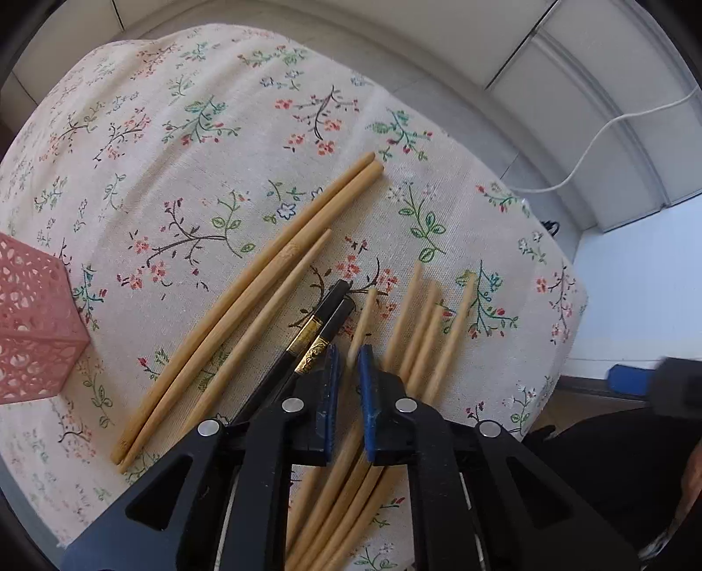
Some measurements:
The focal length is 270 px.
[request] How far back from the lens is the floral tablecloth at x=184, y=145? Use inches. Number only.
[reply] 4.9
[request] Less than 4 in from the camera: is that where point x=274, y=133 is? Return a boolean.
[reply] False
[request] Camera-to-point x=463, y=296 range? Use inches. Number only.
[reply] 5.4
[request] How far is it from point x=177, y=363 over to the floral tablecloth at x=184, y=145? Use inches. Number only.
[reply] 4.9
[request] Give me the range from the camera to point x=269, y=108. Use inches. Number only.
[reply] 5.3
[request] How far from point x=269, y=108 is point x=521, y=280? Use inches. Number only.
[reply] 7.4
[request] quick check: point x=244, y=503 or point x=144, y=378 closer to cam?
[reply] point x=244, y=503
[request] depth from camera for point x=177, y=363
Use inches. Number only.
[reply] 4.2
